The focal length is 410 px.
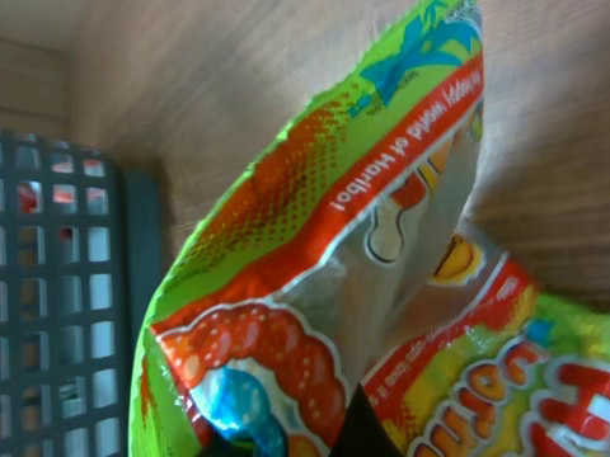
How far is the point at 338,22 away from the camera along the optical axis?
0.649ft

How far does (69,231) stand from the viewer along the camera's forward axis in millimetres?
301

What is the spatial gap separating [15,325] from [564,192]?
0.314m

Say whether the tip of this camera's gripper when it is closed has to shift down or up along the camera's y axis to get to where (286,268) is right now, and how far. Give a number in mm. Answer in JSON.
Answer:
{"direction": "up", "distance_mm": 26}

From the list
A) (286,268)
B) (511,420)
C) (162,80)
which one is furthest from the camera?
(162,80)

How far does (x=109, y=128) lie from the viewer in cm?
47.4

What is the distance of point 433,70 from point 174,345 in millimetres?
80

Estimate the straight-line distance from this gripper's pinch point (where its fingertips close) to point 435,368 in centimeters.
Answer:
5.1

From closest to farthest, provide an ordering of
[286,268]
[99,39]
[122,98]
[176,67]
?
[286,268] → [176,67] → [122,98] → [99,39]

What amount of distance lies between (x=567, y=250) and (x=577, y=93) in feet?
0.155

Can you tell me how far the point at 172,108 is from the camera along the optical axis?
1.125 ft

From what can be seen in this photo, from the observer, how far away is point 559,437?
112 mm

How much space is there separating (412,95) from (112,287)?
29.5cm

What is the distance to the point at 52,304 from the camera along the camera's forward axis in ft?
0.936

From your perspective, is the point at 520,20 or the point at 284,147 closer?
the point at 284,147

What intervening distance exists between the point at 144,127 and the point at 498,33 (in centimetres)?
33.7

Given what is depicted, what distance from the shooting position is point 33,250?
11.11 inches

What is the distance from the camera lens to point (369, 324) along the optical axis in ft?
0.265

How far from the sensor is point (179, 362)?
0.241 feet

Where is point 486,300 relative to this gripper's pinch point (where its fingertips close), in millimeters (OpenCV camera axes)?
(56, -12, 31)

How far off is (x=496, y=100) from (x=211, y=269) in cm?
11.4

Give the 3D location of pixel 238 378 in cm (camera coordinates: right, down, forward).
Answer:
(-1.1, 2.5, 6.8)

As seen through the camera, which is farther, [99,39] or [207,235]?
[99,39]

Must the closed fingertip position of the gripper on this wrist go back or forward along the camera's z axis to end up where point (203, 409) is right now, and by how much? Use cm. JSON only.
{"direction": "back", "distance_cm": 2.7}

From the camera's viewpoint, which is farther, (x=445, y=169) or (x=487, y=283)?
(x=487, y=283)

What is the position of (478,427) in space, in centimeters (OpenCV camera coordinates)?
(5.1, 5.9, 12.0)

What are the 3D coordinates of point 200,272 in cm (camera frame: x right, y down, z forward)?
(-2.2, 0.9, 8.5)
